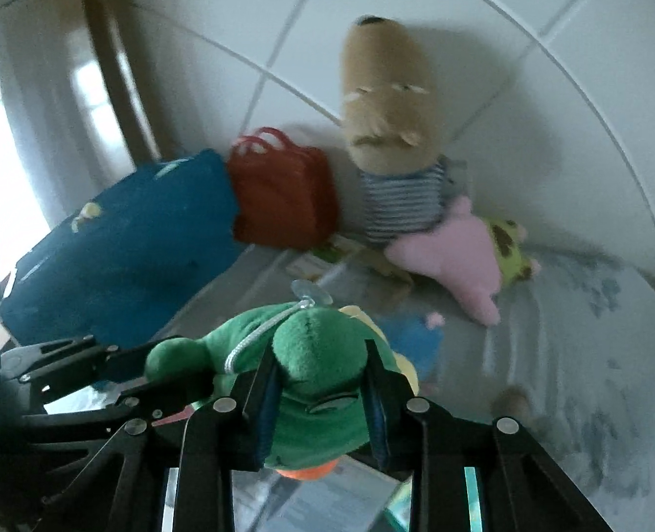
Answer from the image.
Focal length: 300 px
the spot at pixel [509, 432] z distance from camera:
6.0cm.
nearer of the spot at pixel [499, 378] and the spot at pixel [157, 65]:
The spot at pixel [499, 378].
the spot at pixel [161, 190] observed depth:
51.2cm.
